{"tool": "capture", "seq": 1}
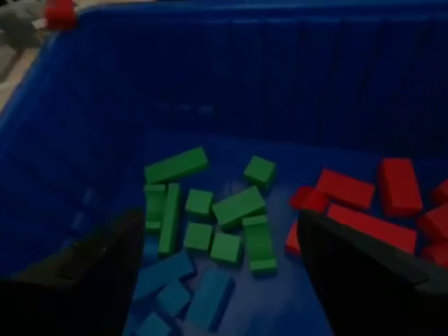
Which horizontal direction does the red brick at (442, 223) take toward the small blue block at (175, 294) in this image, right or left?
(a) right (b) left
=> (b) left
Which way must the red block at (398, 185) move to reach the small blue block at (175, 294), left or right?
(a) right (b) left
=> (b) left
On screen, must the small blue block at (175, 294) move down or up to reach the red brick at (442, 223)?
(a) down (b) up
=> (b) up
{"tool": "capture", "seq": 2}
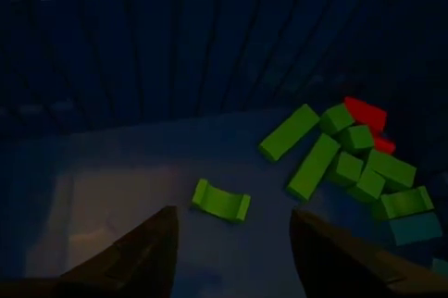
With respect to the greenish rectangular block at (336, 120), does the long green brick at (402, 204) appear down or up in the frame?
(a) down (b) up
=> (a) down
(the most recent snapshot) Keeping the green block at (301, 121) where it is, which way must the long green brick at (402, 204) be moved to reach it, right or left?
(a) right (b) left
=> (b) left
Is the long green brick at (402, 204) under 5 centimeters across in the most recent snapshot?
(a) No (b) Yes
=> (b) Yes
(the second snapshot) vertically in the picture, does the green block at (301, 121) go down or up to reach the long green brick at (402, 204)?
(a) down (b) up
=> (a) down
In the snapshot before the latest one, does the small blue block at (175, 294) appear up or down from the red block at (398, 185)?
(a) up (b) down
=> (b) down
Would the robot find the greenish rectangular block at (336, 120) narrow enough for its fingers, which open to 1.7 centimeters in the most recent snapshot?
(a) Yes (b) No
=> (b) No
